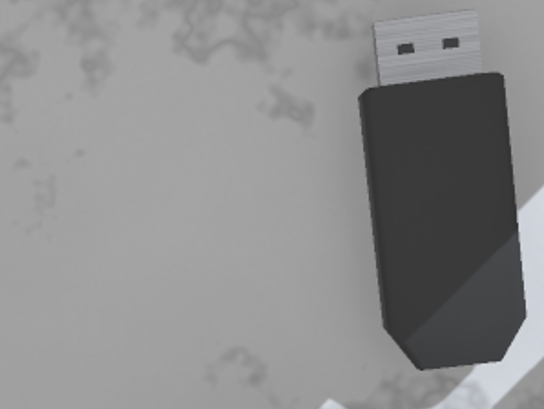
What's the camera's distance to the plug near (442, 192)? From where the picture was taken, the plug near (442, 192) is about 5.2 inches away.
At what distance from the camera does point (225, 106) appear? The camera depth at point (225, 106) is 5.5 inches.
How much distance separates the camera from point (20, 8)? The z-distance from the camera to point (20, 8) is 5.5 inches.
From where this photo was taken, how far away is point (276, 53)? In camera coordinates, point (276, 53) has a depth of 5.5 inches.
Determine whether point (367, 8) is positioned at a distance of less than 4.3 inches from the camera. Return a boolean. False
